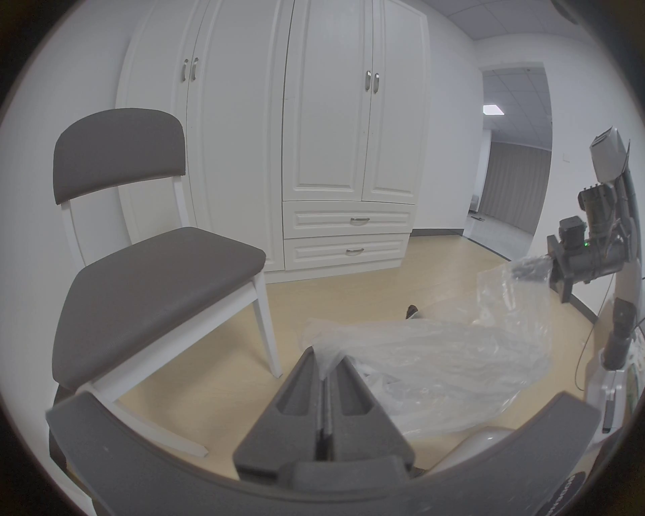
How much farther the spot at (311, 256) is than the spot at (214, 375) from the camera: 48 cm.
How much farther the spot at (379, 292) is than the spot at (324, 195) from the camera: 13 cm.
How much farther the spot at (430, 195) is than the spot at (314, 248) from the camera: 72 cm.
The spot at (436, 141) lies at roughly 136 cm from the camera.
